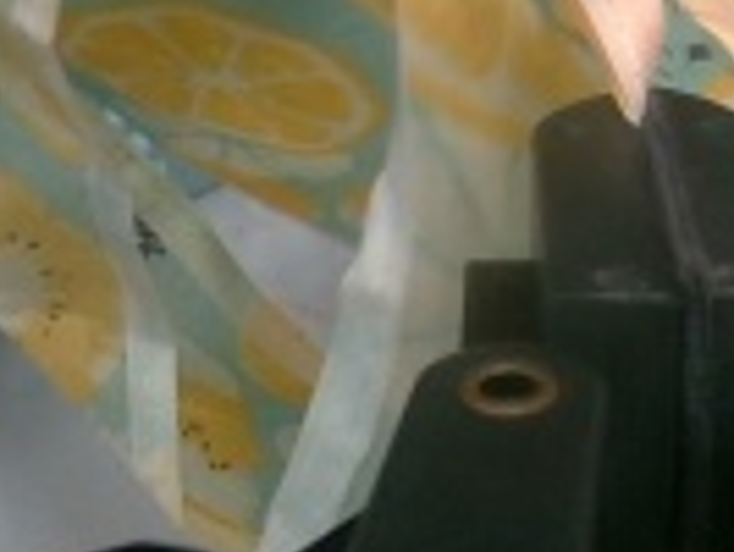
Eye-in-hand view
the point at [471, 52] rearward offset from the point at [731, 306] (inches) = 2.3
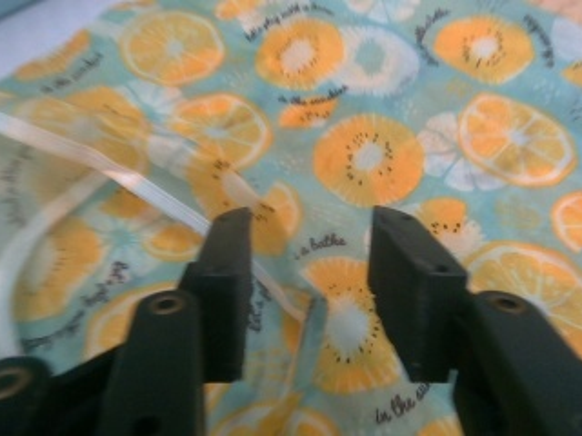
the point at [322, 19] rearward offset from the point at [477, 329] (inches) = 5.8
